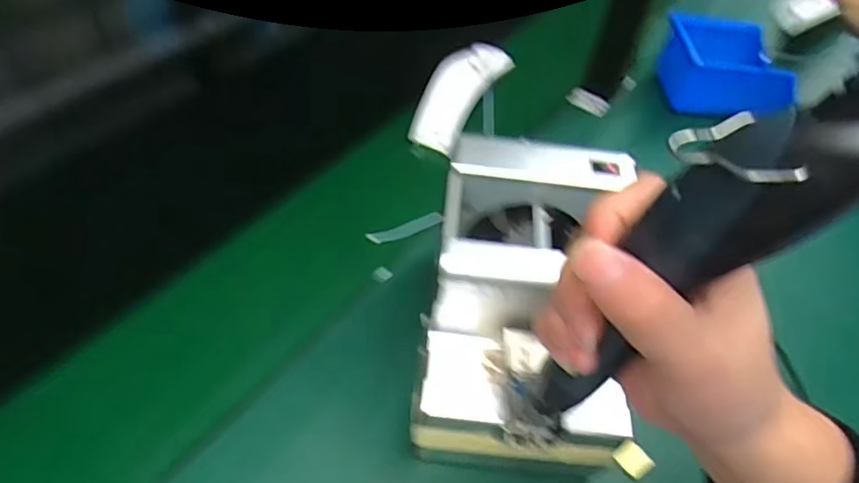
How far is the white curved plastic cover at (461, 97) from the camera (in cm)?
63.2
